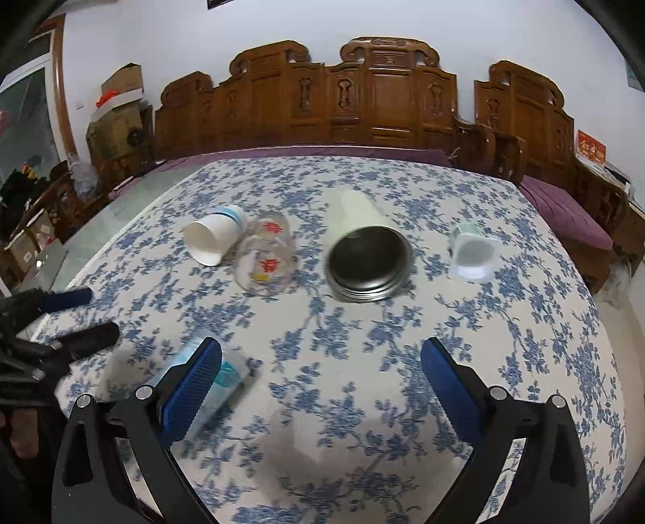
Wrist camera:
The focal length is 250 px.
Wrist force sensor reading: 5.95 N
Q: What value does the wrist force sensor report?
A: 5.95 N
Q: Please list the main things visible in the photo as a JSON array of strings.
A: ["round table", "patterned tablecloth", "tumbler", "white cup with a blue rim", "clear container with red markings", "white and pale green cup", "blue and white packet", "carved benches", "purple cushions", "cardboard boxes", "black grippers with blue pads"]
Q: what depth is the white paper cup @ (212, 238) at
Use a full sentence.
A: The white paper cup @ (212, 238) has a depth from the camera of 12.0 in.
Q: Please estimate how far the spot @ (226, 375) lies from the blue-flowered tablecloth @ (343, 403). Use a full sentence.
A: Taking depth into account, the spot @ (226, 375) and the blue-flowered tablecloth @ (343, 403) are 3.9 in apart.
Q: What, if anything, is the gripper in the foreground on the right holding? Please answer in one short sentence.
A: The gripper is not holding anything.
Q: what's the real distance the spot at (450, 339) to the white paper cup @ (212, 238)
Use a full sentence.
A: The distance separating the spot at (450, 339) and the white paper cup @ (212, 238) is roughly 12.1 in.
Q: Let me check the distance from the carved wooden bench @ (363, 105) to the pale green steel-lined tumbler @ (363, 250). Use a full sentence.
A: distance from the carved wooden bench @ (363, 105) to the pale green steel-lined tumbler @ (363, 250) is roughly 46.2 in
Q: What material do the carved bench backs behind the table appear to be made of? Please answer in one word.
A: Wood
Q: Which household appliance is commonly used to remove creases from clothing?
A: An iron
